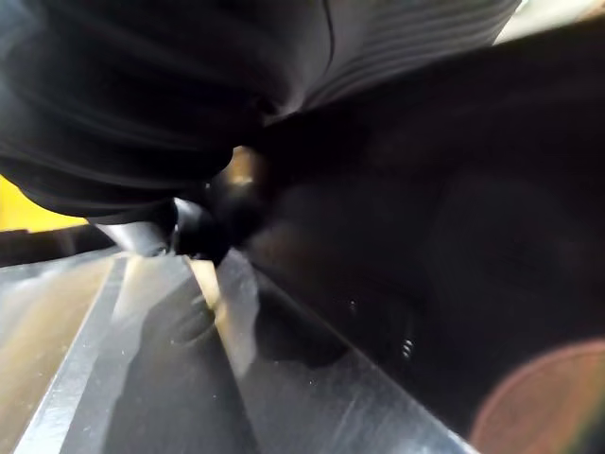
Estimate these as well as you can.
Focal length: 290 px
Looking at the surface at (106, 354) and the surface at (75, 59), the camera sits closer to the surface at (75, 59).
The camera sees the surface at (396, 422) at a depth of 7 cm.
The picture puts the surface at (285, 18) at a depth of 4 cm.
